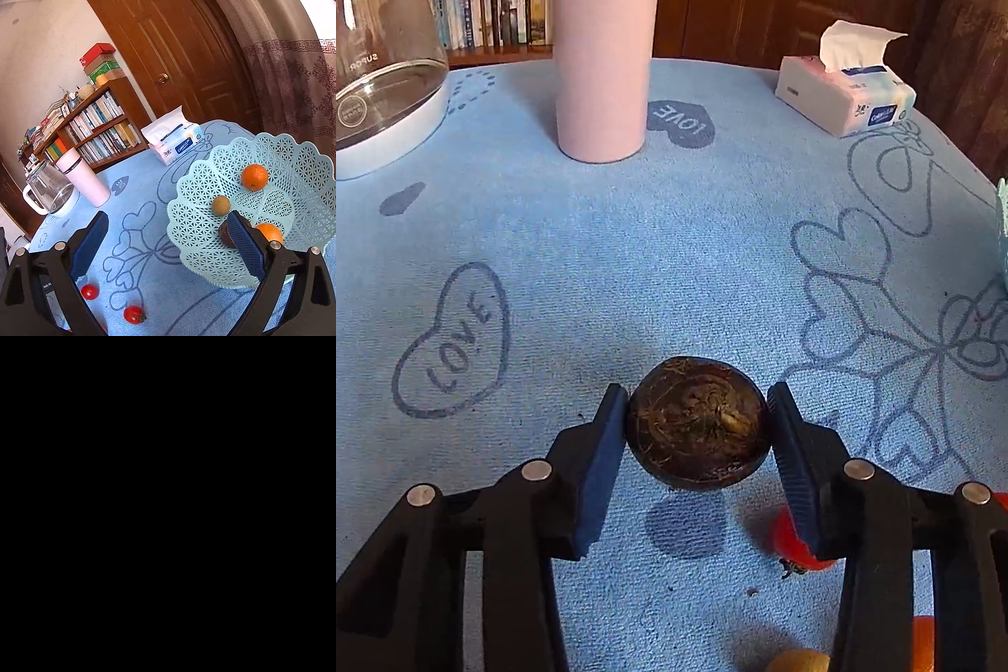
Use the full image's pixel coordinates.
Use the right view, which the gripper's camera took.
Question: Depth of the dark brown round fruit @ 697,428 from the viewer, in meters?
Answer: 0.103 meters.

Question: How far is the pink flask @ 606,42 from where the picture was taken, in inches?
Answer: 7.7 inches.

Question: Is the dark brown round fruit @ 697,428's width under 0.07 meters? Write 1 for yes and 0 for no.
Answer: 1

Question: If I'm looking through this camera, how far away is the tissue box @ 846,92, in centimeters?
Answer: 30.4 centimeters.

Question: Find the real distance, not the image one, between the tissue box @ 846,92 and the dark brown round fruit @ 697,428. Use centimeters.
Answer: 31.8 centimeters.

